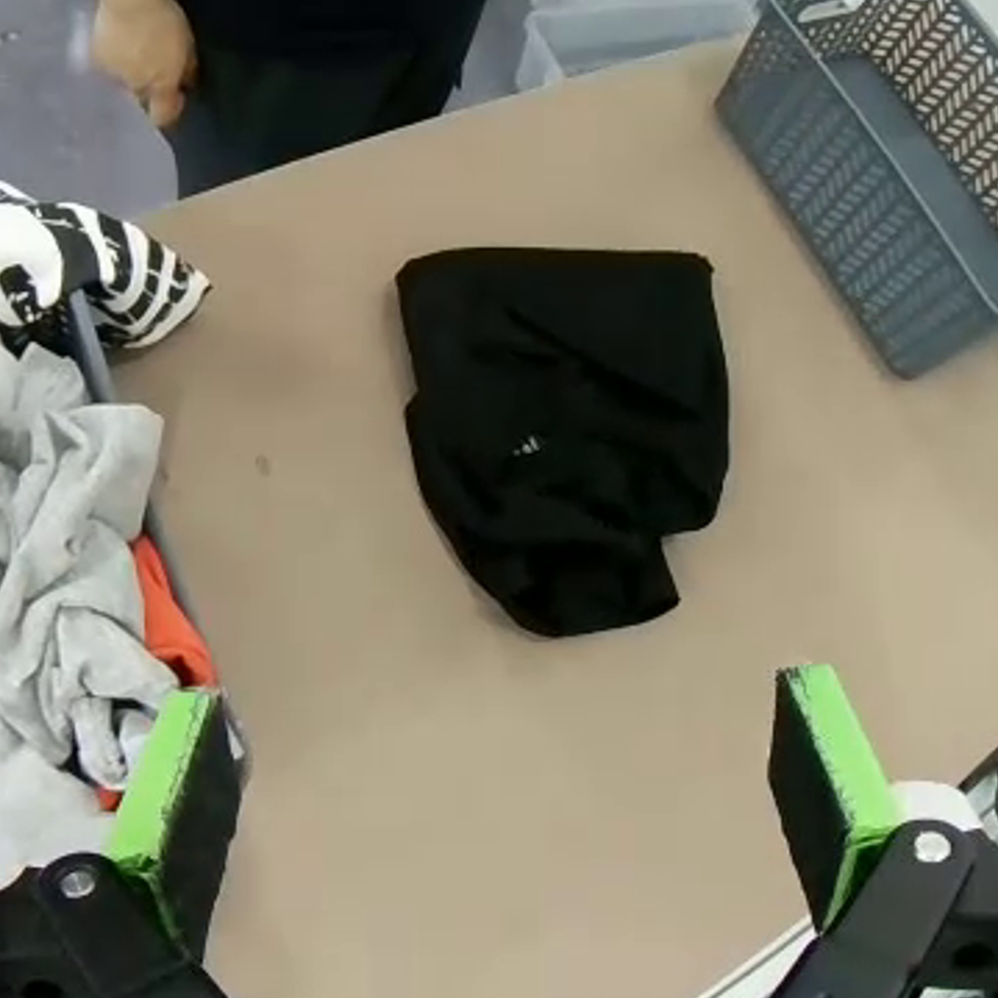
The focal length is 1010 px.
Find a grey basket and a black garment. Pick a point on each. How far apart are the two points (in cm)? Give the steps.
Grey basket: at (885, 159), depth ≈ 64.5 cm
Black garment: at (571, 376), depth ≈ 61.0 cm
Difference across the image ≈ 26.7 cm
Depth difference = 64.5 - 61.0 = 3.5 cm
Distance = √(difference across the image² + depth difference²) = √(26.7² + 3.5²) = 26.9 cm
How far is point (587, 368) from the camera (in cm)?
61.8
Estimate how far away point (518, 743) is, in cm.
54.9
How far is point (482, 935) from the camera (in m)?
0.498
